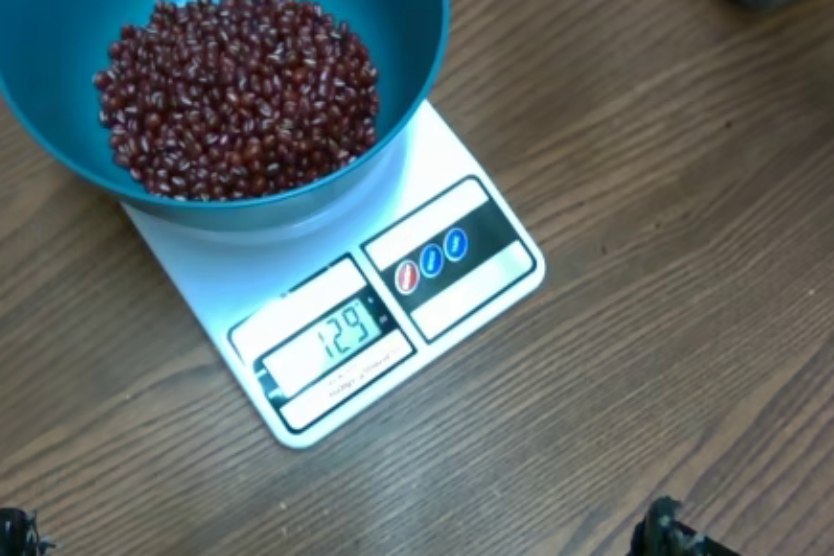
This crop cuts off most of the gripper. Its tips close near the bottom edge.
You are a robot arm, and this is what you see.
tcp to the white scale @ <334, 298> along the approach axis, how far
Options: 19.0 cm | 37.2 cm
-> 19.0 cm
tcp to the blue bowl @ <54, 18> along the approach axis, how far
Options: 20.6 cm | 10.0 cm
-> 20.6 cm
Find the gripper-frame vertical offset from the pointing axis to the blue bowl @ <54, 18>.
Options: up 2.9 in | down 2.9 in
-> up 2.9 in
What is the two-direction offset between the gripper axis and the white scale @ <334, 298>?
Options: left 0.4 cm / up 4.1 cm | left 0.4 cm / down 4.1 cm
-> left 0.4 cm / down 4.1 cm
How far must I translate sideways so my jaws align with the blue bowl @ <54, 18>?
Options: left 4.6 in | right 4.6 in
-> left 4.6 in
